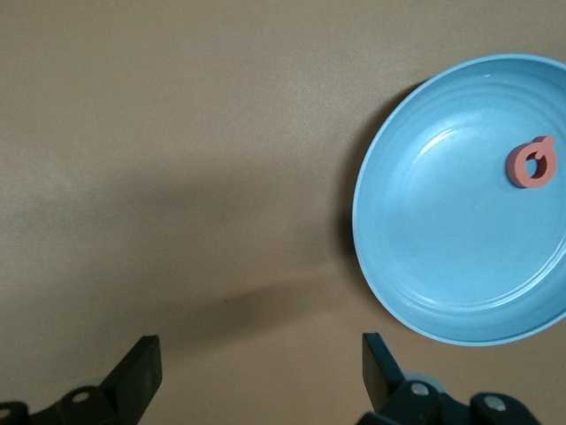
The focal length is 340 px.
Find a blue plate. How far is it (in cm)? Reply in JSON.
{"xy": [461, 248], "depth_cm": 25.2}
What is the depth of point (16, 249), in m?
0.235
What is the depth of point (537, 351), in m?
0.277
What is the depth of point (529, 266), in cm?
25.7
